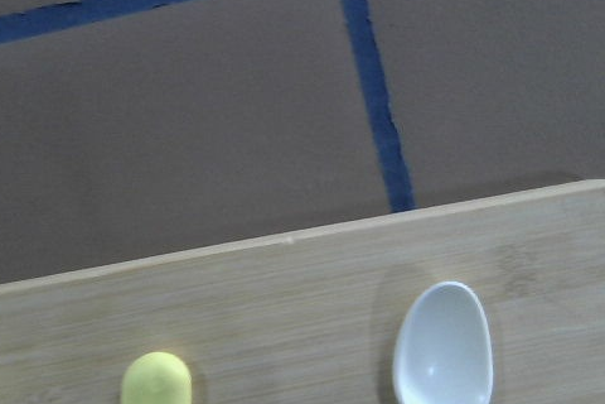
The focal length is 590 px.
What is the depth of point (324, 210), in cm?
20.3
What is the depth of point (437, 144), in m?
0.20
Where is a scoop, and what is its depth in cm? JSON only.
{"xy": [443, 351], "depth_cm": 18.8}
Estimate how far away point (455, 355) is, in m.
0.19
